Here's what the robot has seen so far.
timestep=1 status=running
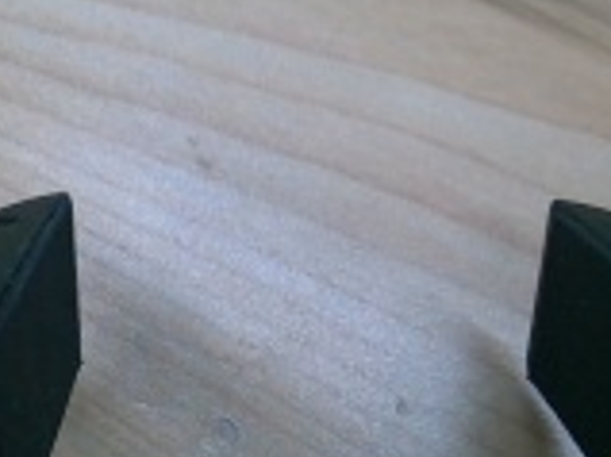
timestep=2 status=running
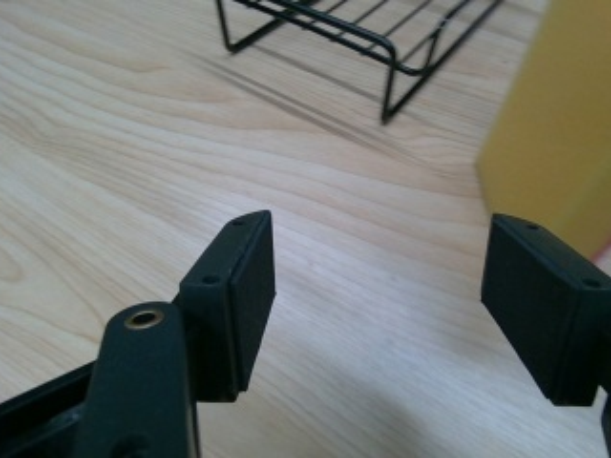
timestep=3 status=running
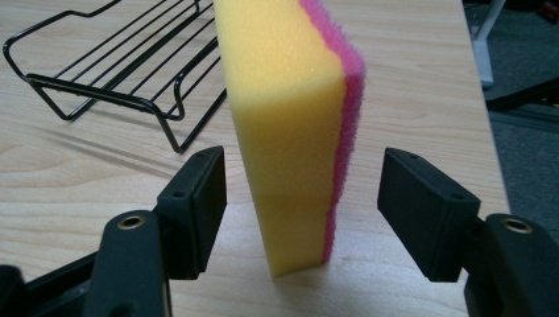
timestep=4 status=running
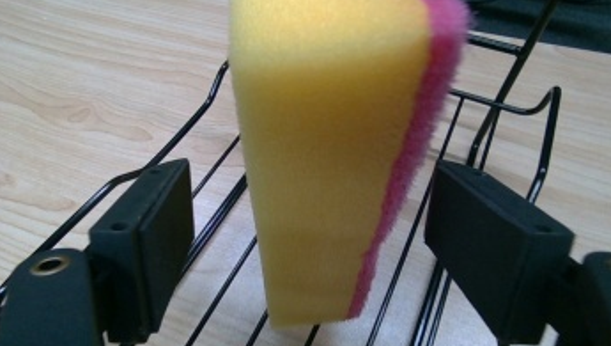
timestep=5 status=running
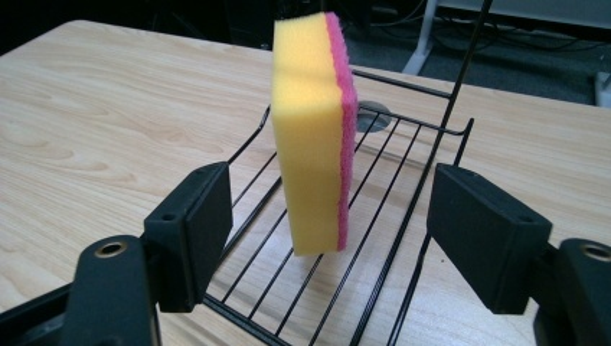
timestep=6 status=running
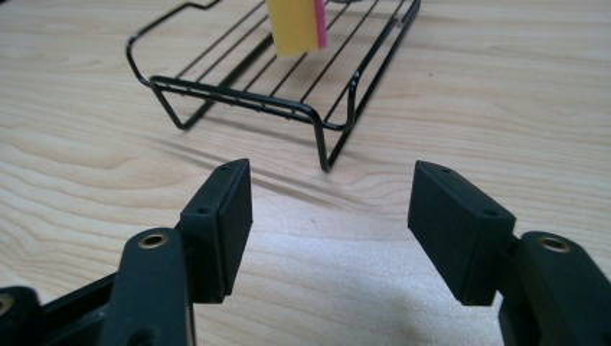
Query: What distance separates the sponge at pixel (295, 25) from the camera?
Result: 172 millimetres
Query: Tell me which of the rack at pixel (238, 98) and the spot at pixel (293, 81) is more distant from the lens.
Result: the spot at pixel (293, 81)
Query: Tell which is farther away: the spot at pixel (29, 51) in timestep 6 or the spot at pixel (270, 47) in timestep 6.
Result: the spot at pixel (29, 51) in timestep 6
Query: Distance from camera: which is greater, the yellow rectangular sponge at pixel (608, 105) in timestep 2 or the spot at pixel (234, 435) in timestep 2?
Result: the spot at pixel (234, 435) in timestep 2
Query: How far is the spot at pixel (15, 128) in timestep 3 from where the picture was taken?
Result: 225 millimetres
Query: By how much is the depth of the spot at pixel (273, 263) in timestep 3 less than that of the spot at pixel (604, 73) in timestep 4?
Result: 138 millimetres
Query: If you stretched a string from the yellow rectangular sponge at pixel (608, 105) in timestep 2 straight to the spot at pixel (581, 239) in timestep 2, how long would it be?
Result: 47 millimetres
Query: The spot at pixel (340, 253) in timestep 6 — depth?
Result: 141 millimetres
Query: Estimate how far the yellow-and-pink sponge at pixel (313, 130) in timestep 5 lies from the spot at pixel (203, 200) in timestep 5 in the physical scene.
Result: 49 millimetres
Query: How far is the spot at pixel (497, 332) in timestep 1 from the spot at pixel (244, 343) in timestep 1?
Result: 35 millimetres
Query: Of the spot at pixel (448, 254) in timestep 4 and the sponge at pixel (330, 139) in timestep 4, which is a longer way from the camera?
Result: the spot at pixel (448, 254) in timestep 4
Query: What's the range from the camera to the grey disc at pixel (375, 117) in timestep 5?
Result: 303 millimetres
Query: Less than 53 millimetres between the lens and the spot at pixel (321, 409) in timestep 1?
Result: no
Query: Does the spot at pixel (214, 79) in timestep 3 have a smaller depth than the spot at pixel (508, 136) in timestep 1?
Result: no
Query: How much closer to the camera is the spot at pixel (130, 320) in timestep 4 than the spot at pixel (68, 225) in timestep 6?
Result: 106 millimetres
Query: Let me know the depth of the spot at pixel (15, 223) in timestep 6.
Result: 187 millimetres
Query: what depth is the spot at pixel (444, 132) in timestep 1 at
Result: 133 millimetres
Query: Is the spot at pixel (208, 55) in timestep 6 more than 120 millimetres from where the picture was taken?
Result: yes
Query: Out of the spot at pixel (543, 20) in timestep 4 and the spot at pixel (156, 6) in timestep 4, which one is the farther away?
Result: the spot at pixel (156, 6) in timestep 4
